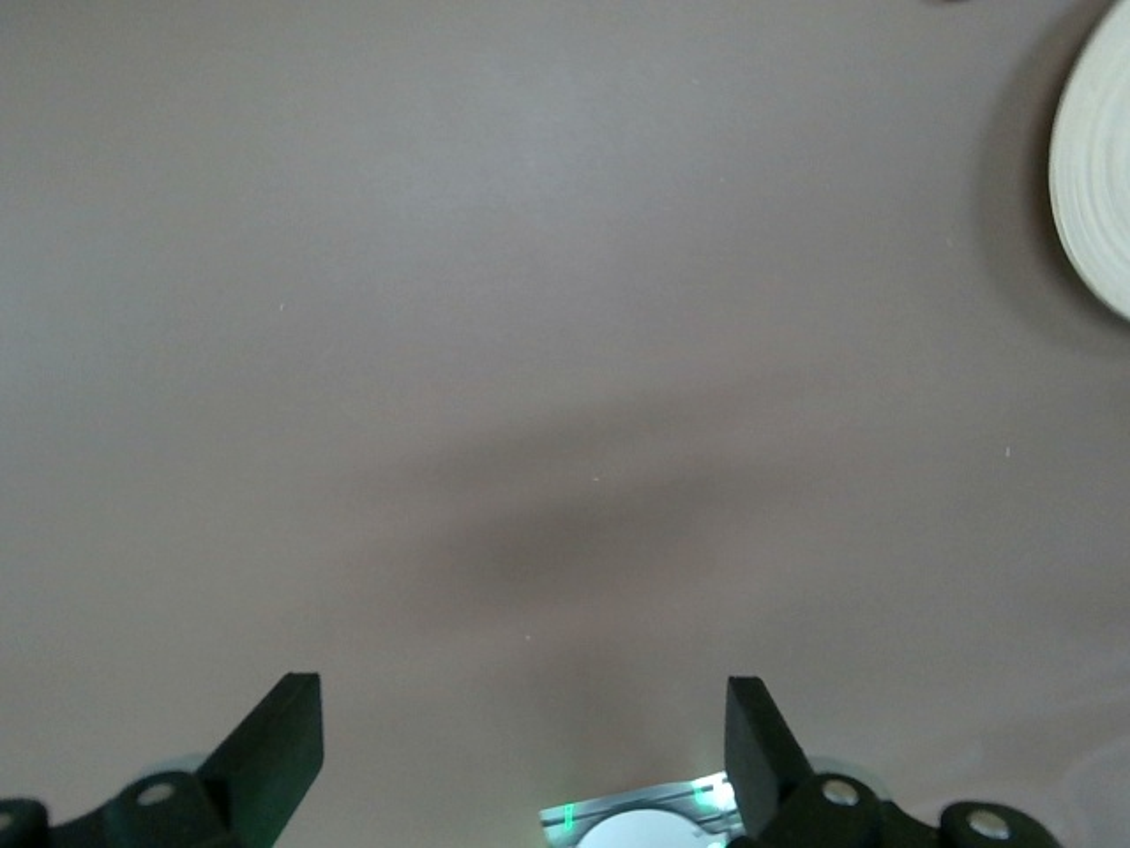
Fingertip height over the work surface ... 421 millimetres
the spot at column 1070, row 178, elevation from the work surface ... 27 millimetres
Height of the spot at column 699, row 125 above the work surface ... 0 millimetres
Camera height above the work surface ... 565 millimetres
